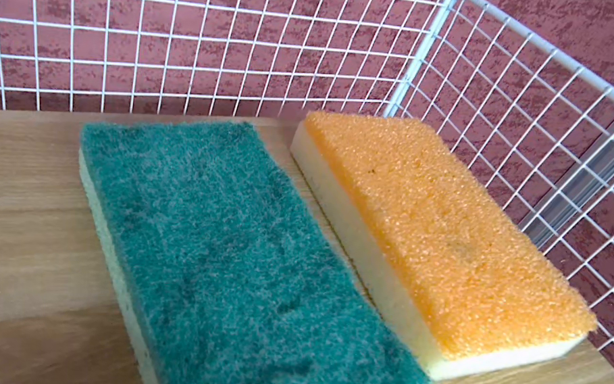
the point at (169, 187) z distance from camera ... 14.3 cm
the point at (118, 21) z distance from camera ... 30.5 cm
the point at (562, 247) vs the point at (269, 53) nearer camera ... The point at (269, 53)
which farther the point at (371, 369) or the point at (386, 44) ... The point at (386, 44)
